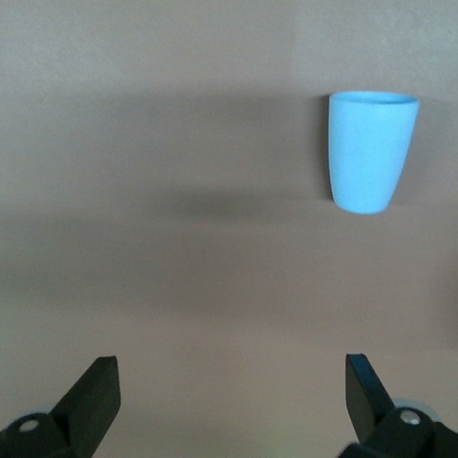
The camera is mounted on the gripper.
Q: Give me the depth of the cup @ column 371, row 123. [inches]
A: 12.5 inches
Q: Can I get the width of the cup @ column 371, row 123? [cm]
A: 6.8 centimetres
